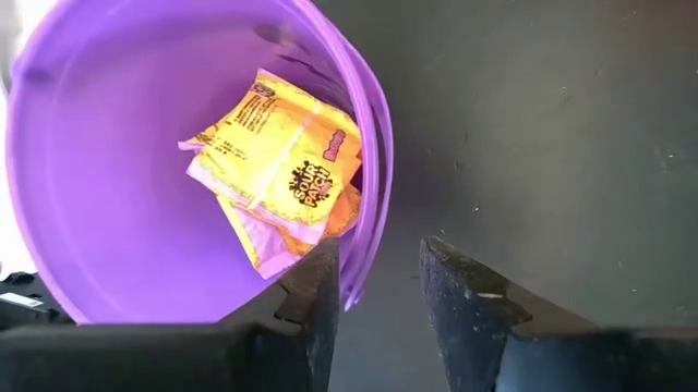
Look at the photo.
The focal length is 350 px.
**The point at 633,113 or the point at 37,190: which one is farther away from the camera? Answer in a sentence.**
Of the point at 633,113 and the point at 37,190, the one with the larger depth is the point at 633,113.

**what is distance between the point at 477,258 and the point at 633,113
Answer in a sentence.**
The actual distance between the point at 477,258 and the point at 633,113 is close to 110 mm.

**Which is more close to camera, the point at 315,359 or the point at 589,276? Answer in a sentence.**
Between the point at 589,276 and the point at 315,359, the nearer to the camera turns out to be the point at 315,359.

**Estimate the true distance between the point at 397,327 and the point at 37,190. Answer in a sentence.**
The real-world distance between the point at 397,327 and the point at 37,190 is approximately 197 mm.

